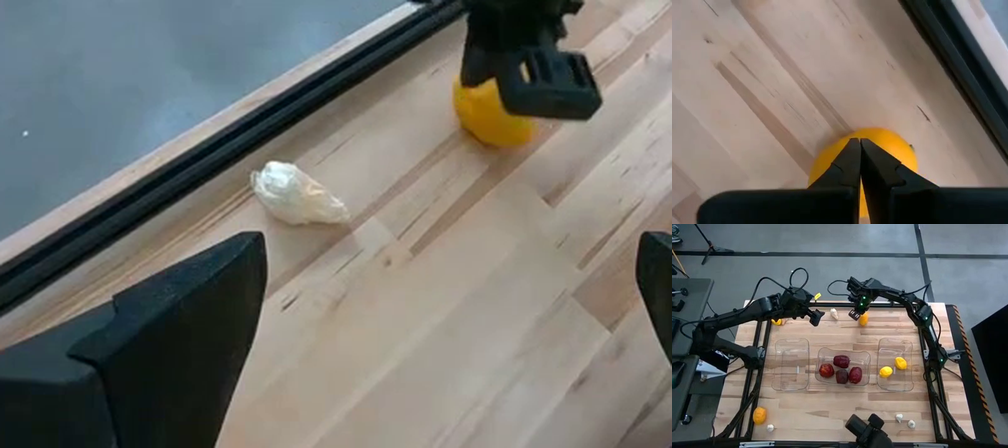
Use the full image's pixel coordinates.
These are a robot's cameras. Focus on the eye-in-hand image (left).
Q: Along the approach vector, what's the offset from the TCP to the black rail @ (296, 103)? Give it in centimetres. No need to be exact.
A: 31
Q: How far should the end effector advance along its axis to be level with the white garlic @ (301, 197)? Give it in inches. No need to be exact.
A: 9
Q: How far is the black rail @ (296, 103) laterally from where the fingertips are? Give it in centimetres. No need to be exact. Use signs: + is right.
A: -10
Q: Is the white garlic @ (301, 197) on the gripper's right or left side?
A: left
